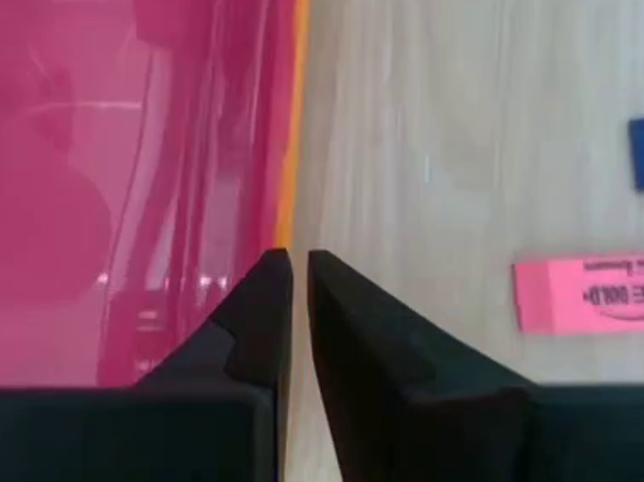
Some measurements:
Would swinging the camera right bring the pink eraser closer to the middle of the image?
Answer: yes
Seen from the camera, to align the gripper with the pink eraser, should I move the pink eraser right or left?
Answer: left
